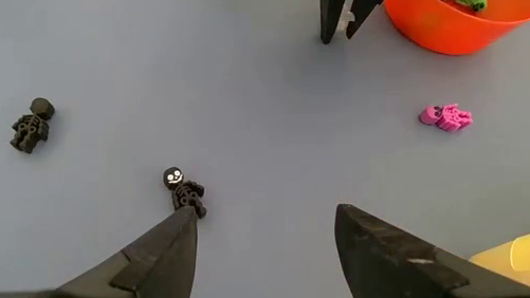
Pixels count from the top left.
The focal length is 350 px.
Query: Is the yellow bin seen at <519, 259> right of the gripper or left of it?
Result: Right
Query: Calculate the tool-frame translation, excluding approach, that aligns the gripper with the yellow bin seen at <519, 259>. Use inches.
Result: Right by 5.0 in, down by 1.7 in
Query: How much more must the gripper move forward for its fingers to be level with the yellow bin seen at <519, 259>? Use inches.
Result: 1.7 in
